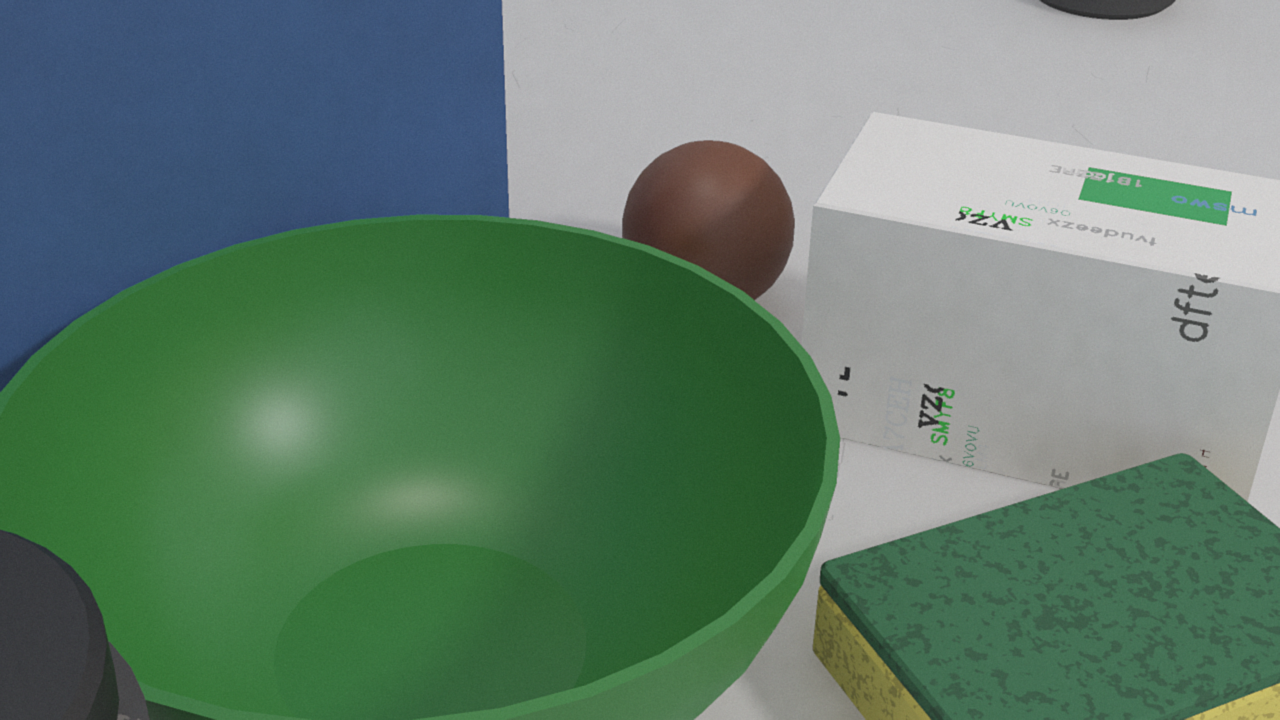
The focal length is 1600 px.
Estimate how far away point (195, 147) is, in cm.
40.3
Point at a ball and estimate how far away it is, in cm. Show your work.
Position in the image: (714, 213)
Opposite edges: (641, 173), (792, 244)
Size in pixels = √((792 - 641)² + (244 - 173)²) = 167 px
Real size ≈ 5.3 cm
Distance = focal length × real size / size in pixels = 1600 × 5.3 / 167 = 50.8 cm
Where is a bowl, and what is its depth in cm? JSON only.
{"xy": [427, 474], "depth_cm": 43.9}
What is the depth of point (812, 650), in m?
0.401
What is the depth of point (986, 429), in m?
0.456
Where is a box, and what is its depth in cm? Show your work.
Position in the image: (1044, 304)
Opposite edges: (1016, 477), (1072, 145)
Size in pixels = √((1072 - 1016)² + (477 - 145)²) = 337 px
Real size ≈ 9.8 cm
Distance = focal length × real size / size in pixels = 1600 × 9.8 / 337 = 46.5 cm
